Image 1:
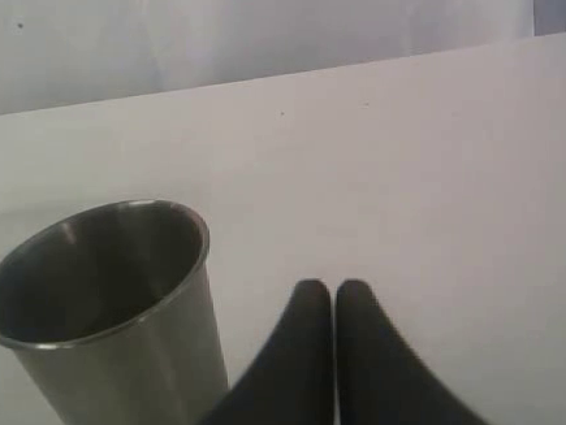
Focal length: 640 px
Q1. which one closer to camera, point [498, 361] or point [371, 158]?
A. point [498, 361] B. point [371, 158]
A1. A. point [498, 361]

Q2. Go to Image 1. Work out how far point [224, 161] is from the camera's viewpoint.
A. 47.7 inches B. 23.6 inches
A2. B. 23.6 inches

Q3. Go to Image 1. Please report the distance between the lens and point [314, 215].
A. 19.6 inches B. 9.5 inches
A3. A. 19.6 inches

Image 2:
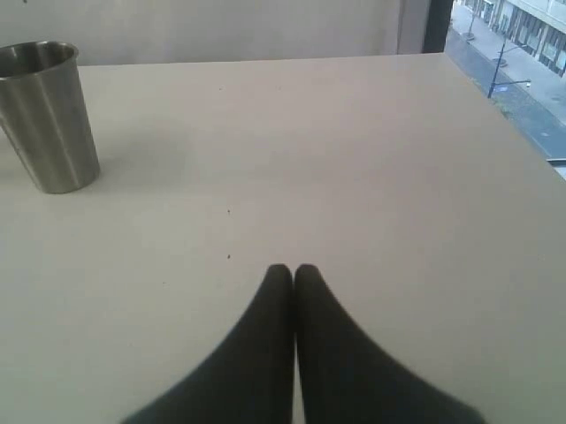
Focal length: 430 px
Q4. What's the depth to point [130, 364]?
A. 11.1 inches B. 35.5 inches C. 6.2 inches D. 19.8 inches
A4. A. 11.1 inches

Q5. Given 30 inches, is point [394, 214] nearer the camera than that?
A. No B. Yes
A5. B. Yes

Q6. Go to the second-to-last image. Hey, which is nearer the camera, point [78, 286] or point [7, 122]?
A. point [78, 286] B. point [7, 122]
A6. A. point [78, 286]

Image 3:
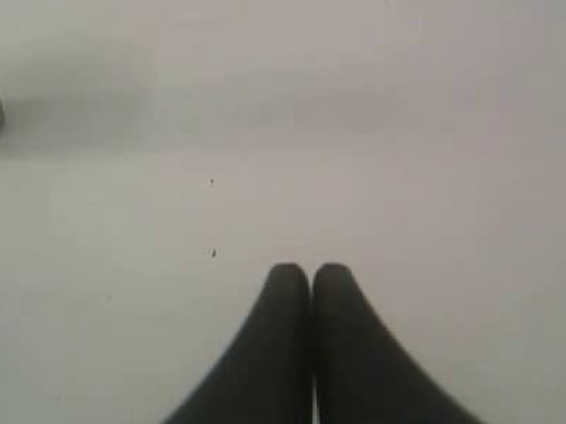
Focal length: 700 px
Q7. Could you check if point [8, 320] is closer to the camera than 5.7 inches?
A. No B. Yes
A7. A. No

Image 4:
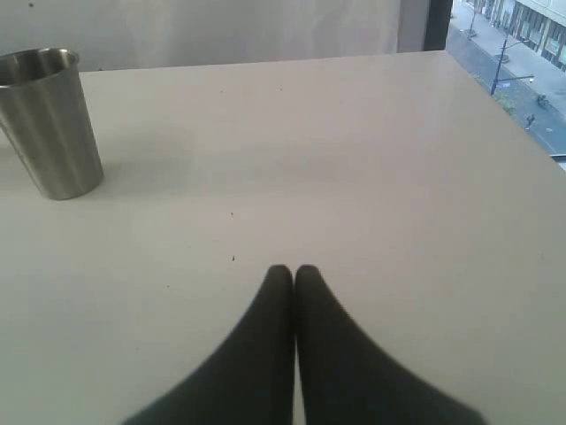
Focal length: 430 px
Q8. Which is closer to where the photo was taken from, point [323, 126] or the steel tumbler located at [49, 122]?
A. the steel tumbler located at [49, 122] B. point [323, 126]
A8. A. the steel tumbler located at [49, 122]

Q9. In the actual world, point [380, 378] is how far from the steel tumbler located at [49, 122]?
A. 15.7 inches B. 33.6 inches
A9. A. 15.7 inches

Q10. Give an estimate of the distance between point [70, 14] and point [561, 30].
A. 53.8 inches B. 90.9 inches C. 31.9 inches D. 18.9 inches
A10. B. 90.9 inches

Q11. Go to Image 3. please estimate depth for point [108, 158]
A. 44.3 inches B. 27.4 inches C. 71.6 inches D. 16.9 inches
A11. D. 16.9 inches

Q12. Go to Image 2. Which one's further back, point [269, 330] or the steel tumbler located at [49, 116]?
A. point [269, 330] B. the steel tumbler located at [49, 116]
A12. B. the steel tumbler located at [49, 116]

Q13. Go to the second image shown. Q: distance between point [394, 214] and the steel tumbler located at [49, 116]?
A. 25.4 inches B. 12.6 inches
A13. B. 12.6 inches

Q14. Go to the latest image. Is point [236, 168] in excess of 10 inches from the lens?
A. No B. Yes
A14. B. Yes

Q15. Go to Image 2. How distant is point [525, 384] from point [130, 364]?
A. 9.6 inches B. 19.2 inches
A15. A. 9.6 inches

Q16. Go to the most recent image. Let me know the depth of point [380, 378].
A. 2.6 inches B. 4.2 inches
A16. A. 2.6 inches

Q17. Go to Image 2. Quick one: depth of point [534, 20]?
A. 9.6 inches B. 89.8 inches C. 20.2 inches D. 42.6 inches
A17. B. 89.8 inches

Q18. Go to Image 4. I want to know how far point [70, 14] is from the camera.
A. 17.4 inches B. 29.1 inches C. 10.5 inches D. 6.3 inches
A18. B. 29.1 inches

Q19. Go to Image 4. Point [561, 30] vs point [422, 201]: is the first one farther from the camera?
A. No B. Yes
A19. B. Yes

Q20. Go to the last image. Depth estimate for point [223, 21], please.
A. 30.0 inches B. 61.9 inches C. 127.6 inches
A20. A. 30.0 inches

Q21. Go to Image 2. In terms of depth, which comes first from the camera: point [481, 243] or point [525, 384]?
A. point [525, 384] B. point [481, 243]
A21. A. point [525, 384]

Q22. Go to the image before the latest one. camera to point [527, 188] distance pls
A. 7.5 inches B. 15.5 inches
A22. B. 15.5 inches

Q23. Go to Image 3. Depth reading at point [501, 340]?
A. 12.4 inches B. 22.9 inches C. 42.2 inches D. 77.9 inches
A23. A. 12.4 inches

